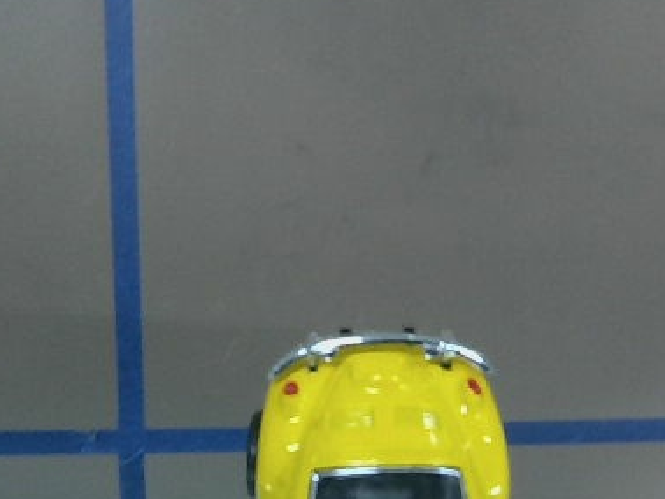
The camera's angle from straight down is 7°.
